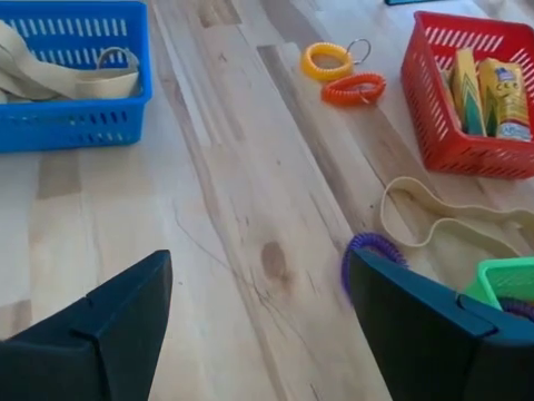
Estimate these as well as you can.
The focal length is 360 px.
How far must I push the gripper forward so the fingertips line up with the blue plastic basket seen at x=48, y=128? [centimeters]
15.3 cm
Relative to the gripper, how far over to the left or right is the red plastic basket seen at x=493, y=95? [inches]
Right by 8.1 in
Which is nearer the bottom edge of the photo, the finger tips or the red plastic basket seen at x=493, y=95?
The finger tips
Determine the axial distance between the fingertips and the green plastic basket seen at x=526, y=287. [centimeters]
9.9 cm
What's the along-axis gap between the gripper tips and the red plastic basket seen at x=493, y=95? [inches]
8.5 in
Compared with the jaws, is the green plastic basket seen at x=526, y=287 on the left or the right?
Right
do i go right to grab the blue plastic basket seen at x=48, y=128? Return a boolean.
False
